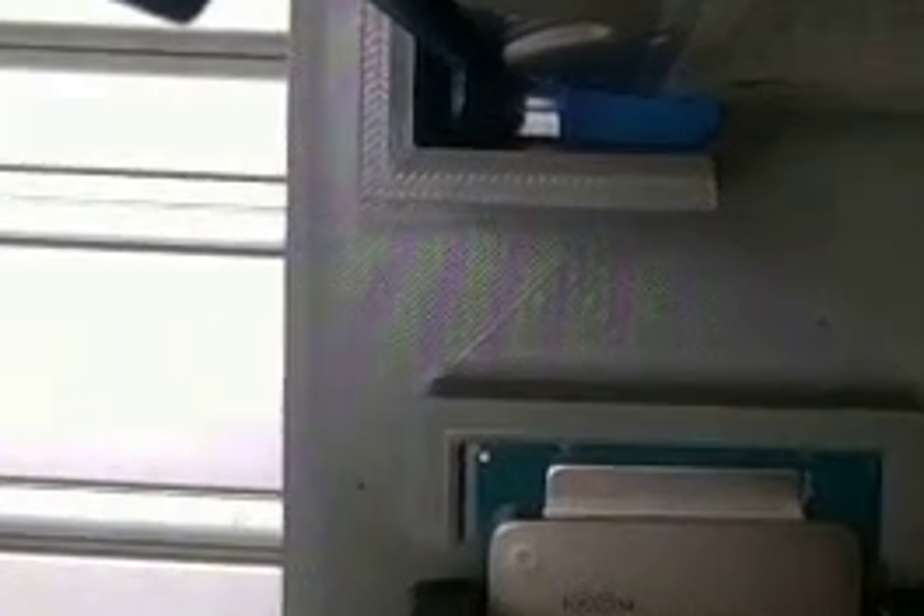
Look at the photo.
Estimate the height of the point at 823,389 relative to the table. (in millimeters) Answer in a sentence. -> It's 0 mm up.
